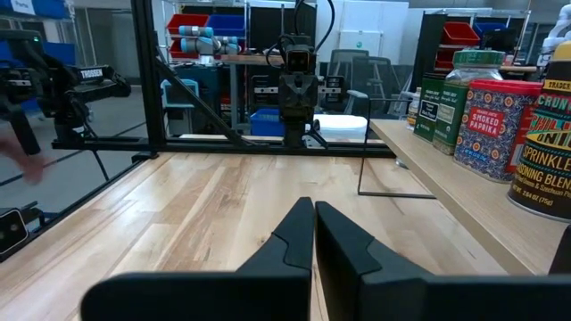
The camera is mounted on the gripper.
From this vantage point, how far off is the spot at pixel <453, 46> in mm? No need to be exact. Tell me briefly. The camera is 4486 mm from the spot at pixel <453, 46>.
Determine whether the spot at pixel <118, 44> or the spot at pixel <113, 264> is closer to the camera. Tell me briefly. The spot at pixel <113, 264> is nearer.
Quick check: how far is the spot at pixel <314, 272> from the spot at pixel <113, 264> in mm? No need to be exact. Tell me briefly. Around 247 mm, point to point.
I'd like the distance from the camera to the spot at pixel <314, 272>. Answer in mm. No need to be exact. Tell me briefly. The camera is 344 mm from the spot at pixel <314, 272>.
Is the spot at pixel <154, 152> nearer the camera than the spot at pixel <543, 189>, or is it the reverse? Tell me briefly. That's the spot at pixel <543, 189>.
